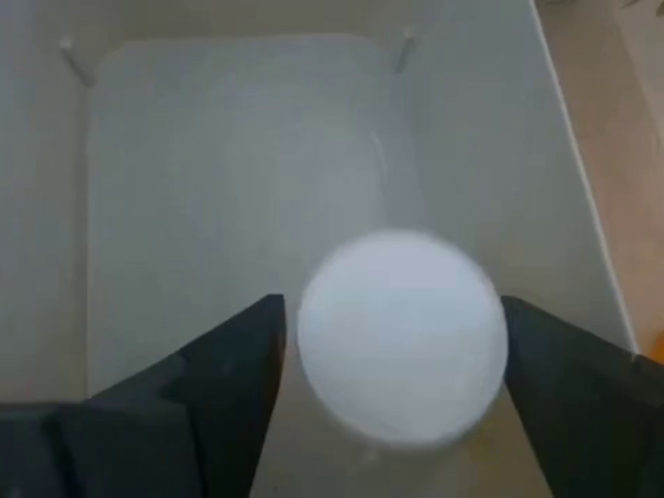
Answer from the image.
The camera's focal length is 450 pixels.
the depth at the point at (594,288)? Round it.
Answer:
It's about 10 centimeters away.
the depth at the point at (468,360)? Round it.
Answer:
It's about 10 centimeters away.
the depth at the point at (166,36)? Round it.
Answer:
It's about 19 centimeters away.
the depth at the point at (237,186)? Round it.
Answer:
It's about 18 centimeters away.
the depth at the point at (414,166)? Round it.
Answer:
It's about 18 centimeters away.
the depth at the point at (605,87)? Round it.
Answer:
It's about 21 centimeters away.
